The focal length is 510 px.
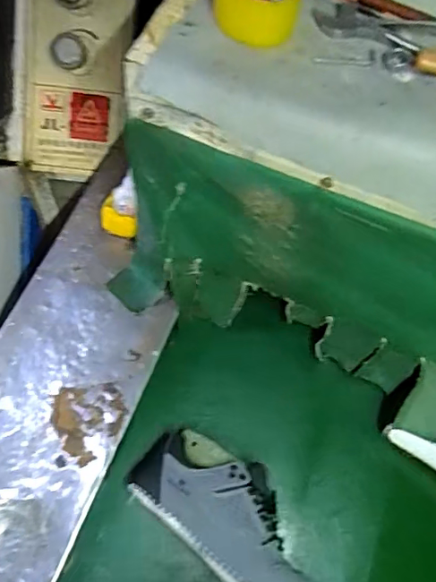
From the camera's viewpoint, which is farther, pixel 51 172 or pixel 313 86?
pixel 51 172

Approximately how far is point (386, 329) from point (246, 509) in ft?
0.979

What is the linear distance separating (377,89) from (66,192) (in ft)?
2.222

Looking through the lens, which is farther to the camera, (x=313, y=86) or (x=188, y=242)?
(x=188, y=242)

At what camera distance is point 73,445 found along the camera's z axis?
0.678m

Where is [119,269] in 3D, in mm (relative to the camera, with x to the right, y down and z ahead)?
(-157, -35, 800)

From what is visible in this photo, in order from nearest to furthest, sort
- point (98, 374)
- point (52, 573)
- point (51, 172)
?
point (52, 573) → point (98, 374) → point (51, 172)

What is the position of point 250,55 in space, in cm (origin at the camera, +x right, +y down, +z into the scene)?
(3.1, -23.6, 51.4)

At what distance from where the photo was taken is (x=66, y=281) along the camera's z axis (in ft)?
2.562

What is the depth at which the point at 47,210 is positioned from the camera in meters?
1.071

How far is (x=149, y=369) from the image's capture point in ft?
2.380

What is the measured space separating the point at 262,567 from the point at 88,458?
0.832ft

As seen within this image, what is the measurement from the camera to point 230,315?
774 mm

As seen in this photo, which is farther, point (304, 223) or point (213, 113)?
point (304, 223)

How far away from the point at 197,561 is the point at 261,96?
56.9cm

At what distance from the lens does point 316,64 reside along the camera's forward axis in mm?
525

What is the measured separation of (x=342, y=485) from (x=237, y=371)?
0.718ft

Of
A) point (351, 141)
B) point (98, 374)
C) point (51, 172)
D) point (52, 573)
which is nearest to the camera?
point (351, 141)

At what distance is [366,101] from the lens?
1.653 ft

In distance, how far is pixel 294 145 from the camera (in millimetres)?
525

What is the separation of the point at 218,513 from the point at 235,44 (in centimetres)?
53.3

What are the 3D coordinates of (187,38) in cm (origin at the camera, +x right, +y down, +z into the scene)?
(-3.3, -26.2, 52.8)

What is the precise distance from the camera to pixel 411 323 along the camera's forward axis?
68.2 cm
